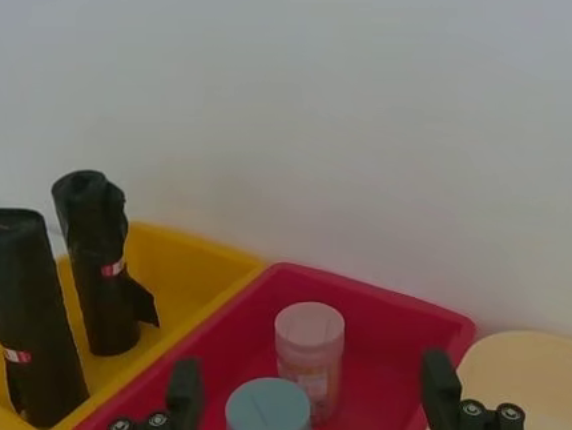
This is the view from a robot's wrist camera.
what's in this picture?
two black rolls stand in a yellow bin beside a red bin holding two lidded jars, with a cream round thing off to the right and a pale wall behind.
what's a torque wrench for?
it's for tightening bolts or nuts to a set torque.
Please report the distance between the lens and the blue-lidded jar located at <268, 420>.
Around 285 mm.
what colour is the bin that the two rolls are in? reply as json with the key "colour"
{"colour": "yellow"}
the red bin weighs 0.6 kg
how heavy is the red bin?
0.6 kg
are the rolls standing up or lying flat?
standing upright
